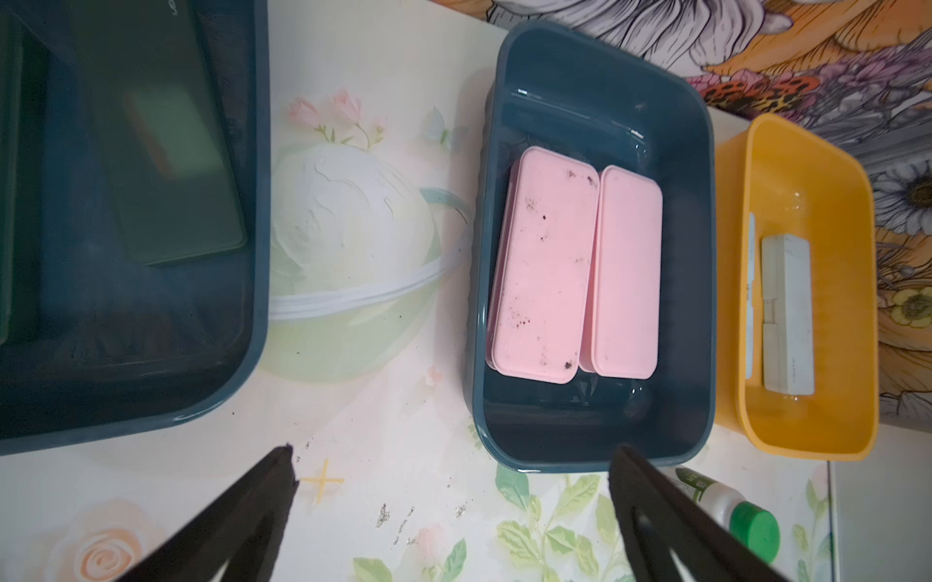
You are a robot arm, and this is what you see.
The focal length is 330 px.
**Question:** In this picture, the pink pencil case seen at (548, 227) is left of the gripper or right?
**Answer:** right

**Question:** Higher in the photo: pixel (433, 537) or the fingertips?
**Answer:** the fingertips

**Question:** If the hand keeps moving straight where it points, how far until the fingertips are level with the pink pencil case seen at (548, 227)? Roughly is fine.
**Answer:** 24 cm

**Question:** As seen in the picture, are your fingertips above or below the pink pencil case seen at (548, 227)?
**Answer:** below

